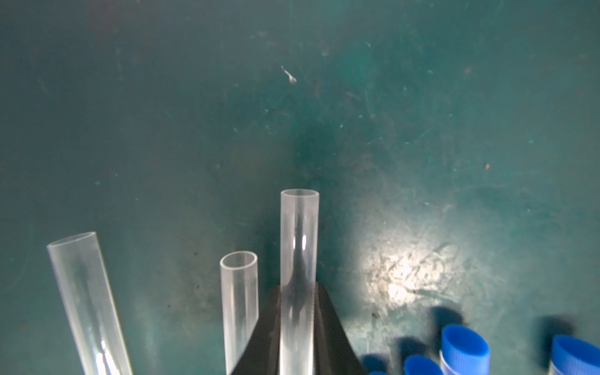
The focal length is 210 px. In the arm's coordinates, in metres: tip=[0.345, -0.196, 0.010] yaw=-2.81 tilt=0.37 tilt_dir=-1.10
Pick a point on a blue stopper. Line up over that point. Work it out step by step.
Blue stopper: at (465, 349)
Going straight down, the gripper lands at: (297, 301)
Offset right in the picture ≈ 0.067 m
Offset up in the picture ≈ -0.009 m
Picture right, in the arm's axes = (cos(yaw), sin(yaw)) = (cos(-2.81), sin(-2.81)) = (-0.946, -0.326)
Picture up, in the arm's axes = (-sin(yaw), cos(yaw)) = (0.326, -0.946)
Move = offset right × picture right + offset up × picture up = 0.067 × (-0.946, -0.326) + (-0.009) × (0.326, -0.946) = (-0.066, -0.013) m
Target = tip + move = (0.345, -0.196) + (-0.066, -0.013) = (0.279, -0.209) m
Length of the move = √((-0.066)² + (-0.013)²) = 0.067 m
Lined up already (within 0.02 m)? 0.067 ≥ 0.02, so no
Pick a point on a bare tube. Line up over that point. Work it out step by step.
Bare tube: at (238, 263)
Going straight down, the gripper lands at: (297, 301)
Offset right in the picture ≈ -0.024 m
Offset up in the picture ≈ 0.019 m
Picture right, in the arm's axes = (cos(yaw), sin(yaw)) = (cos(-2.81), sin(-2.81)) = (-0.946, -0.326)
Picture up, in the arm's axes = (-sin(yaw), cos(yaw)) = (0.326, -0.946)
Move = offset right × picture right + offset up × picture up = -0.024 × (-0.946, -0.326) + 0.019 × (0.326, -0.946) = (0.029, -0.010) m
Target = tip + move = (0.345, -0.196) + (0.029, -0.010) = (0.374, -0.206) m
Length of the move = √(0.029² + (-0.010)²) = 0.031 m
Lined up already (within 0.02 m)? 0.031 ≥ 0.02, so no
